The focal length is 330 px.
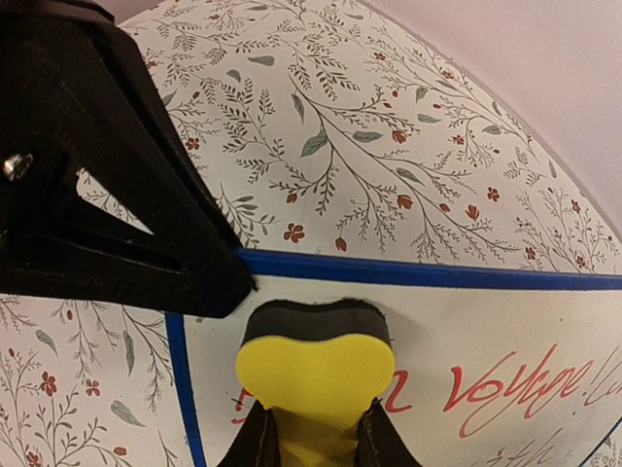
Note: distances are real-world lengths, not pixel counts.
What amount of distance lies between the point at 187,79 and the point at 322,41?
0.554 ft

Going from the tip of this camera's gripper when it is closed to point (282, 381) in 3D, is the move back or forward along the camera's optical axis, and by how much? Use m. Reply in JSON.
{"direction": "back", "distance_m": 0.020}

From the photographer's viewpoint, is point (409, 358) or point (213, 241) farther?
point (409, 358)

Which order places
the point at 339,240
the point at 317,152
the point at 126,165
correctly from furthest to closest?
the point at 317,152 > the point at 339,240 > the point at 126,165

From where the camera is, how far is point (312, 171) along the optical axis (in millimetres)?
290

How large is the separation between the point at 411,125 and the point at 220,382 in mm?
310

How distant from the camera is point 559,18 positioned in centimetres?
25.4

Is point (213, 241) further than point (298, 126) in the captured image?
No

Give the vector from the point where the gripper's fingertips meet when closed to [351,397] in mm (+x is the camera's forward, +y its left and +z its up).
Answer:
(-19, -8, 12)

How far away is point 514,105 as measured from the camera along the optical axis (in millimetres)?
382

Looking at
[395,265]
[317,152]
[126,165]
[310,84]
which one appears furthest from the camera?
[310,84]

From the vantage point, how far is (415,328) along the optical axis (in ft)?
0.308

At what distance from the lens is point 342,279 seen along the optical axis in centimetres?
8.7

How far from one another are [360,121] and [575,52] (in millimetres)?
288

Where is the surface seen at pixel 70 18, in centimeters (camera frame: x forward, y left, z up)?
(4.7, 5.2, 4.5)

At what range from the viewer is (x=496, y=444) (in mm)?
123

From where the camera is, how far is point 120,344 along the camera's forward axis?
21.6 cm

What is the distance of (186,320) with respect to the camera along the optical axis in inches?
3.55

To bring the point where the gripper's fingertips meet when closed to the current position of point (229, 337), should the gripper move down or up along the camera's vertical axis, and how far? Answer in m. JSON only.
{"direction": "up", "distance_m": 0.021}

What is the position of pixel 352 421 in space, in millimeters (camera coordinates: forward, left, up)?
(76, -10, -49)

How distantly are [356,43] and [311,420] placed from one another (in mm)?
411

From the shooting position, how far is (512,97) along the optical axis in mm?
379

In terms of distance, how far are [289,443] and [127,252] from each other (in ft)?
0.223

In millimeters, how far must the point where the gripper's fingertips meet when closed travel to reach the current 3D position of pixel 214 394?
36

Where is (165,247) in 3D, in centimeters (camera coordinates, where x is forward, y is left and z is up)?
(6.8, 3.2, -0.3)

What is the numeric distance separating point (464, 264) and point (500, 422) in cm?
17.9

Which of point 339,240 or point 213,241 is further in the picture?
point 339,240
